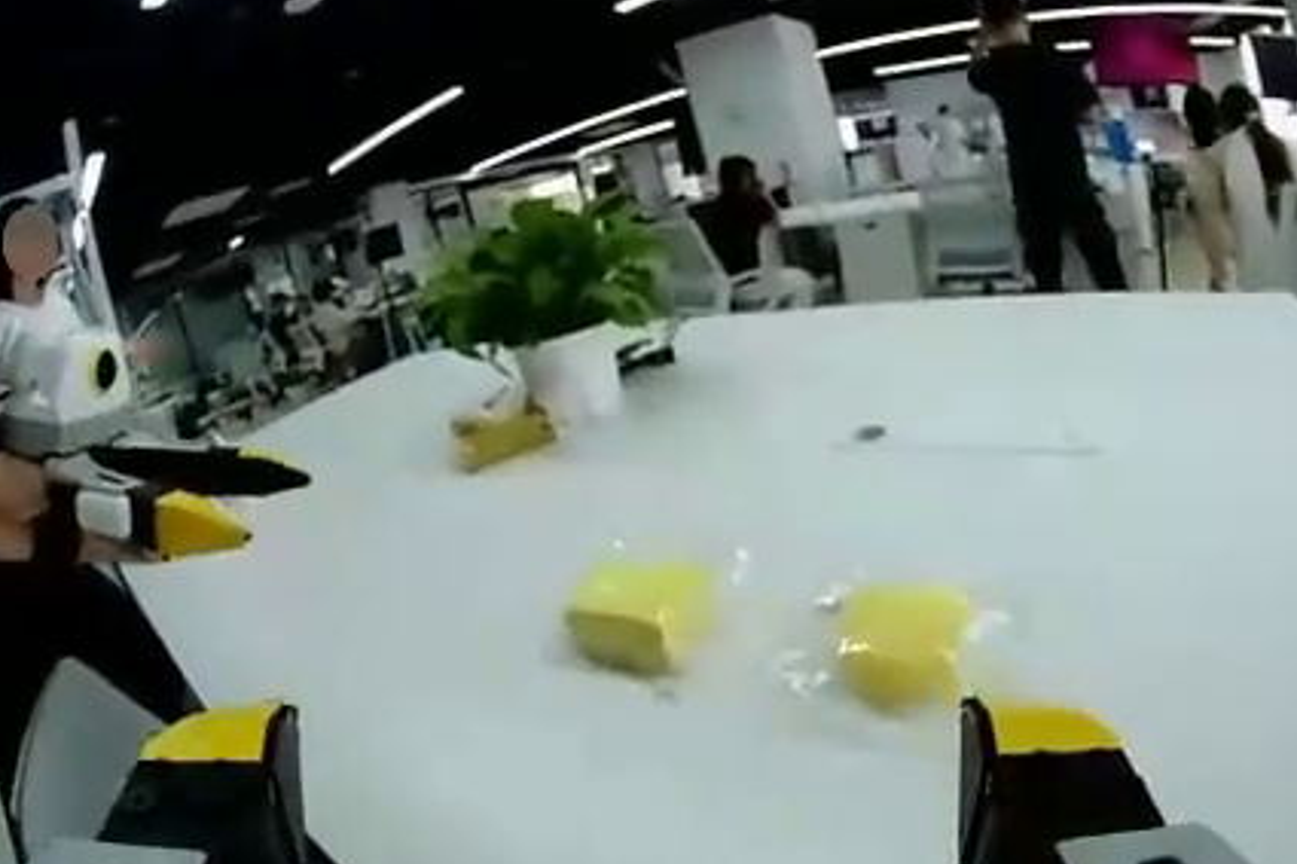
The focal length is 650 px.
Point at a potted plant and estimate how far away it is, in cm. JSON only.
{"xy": [535, 288], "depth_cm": 80.3}
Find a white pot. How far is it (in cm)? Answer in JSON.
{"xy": [569, 370], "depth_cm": 89.9}
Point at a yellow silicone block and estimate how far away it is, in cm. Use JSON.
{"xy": [636, 615], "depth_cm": 40.2}
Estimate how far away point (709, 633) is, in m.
0.427
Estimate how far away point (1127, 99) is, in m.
2.235
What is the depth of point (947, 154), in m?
4.664
